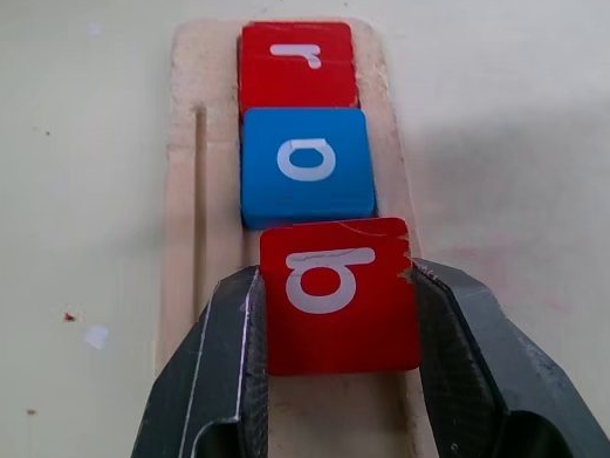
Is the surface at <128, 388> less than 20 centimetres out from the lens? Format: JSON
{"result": true}
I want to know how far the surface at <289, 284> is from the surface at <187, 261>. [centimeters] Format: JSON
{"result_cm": 2.7}
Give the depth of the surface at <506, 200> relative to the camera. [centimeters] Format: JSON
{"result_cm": 12.1}
